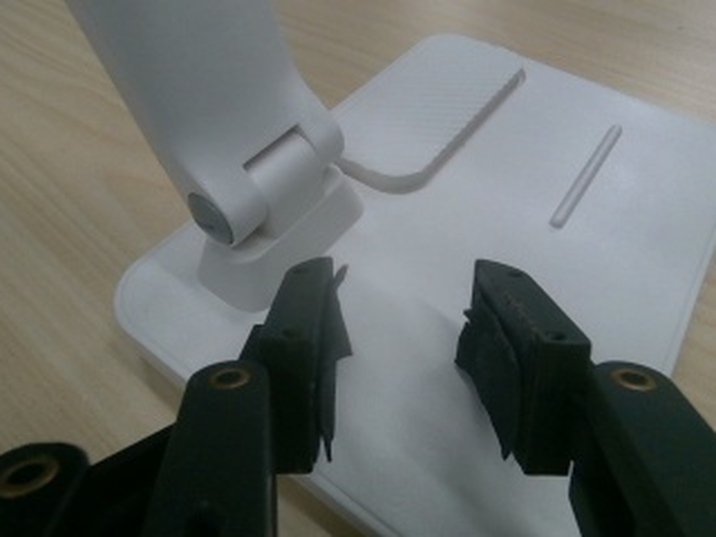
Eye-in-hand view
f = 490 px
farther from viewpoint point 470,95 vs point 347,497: Point 470,95.
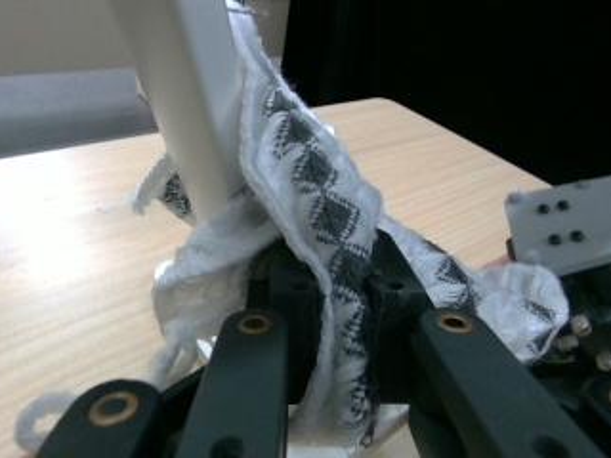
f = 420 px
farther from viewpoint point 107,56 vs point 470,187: Point 107,56.
